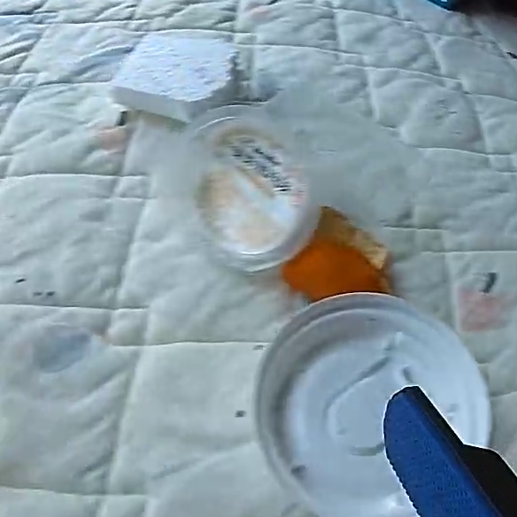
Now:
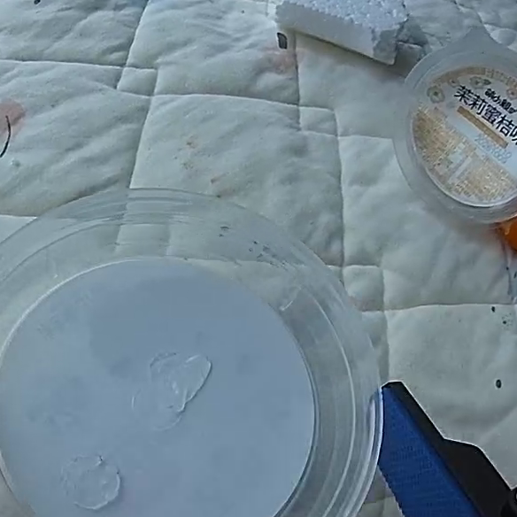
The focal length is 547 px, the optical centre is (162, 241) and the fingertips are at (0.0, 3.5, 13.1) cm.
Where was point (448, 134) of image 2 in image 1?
[230, 191]
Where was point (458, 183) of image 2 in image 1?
[232, 234]
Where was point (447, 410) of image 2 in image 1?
[171, 432]
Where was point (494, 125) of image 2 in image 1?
[264, 179]
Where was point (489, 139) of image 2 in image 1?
[260, 192]
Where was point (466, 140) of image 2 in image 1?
[243, 195]
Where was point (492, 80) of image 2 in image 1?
[255, 138]
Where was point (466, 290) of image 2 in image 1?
[227, 329]
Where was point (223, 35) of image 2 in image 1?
[70, 120]
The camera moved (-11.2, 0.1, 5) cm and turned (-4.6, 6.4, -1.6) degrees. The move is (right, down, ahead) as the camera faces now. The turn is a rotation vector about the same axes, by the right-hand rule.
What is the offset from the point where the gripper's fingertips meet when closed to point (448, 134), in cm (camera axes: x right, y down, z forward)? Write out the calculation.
In image 1: (230, 191)
Lens distortion: too large to triangulate
Estimated depth ≈ 19.7 cm
Right of the camera ≈ 11.6 cm
Down from the camera ≈ -4.3 cm
Offset = (right, down, depth) - fingertips = (11.6, -4.3, 19.7) - (0.0, 3.5, 13.1) = (11.6, -7.8, 6.6) cm
Between the fingers? no
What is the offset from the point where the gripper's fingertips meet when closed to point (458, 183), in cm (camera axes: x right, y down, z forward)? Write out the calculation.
In image 1: (232, 234)
Lens distortion: too large to triangulate
Estimated depth ≈ 19.1 cm
Right of the camera ≈ 11.6 cm
Down from the camera ≈ -2.3 cm
Offset = (right, down, depth) - fingertips = (11.6, -2.3, 19.1) - (0.0, 3.5, 13.1) = (11.6, -5.8, 6.0) cm
Between the fingers? no
